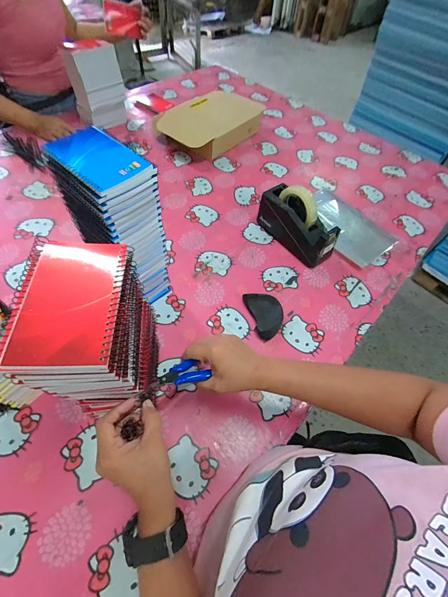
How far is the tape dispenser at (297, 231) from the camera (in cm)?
66.2
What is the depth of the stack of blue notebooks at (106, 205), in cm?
48.6
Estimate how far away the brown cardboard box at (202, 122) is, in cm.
91.1
